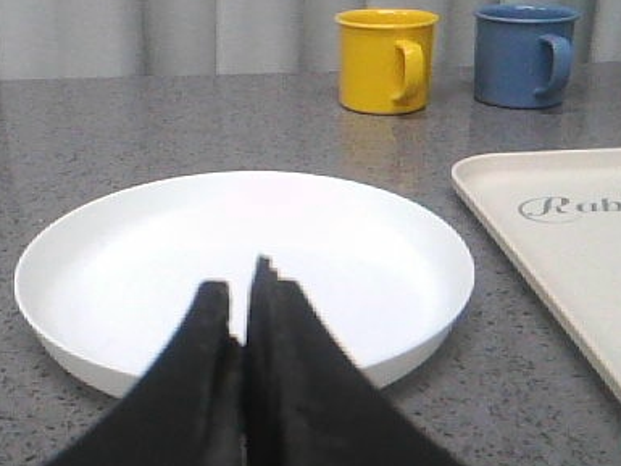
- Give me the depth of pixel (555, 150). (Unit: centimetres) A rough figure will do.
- Around 46 centimetres.
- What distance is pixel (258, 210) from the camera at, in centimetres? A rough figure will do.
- Around 41 centimetres.
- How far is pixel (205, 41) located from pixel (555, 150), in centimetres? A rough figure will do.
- Around 36 centimetres.
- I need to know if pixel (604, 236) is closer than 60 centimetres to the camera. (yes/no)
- Yes.
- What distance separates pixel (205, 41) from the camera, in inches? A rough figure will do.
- Around 28 inches.
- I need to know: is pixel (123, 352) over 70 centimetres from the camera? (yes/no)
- No.
